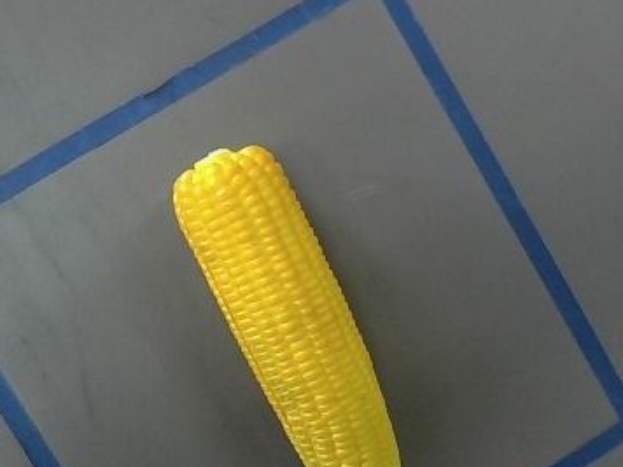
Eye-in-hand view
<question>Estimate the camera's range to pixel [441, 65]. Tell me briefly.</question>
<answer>I'd say 14.6 inches.</answer>
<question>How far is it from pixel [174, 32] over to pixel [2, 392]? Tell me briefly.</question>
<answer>6.9 inches</answer>
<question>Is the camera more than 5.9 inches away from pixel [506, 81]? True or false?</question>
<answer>true</answer>
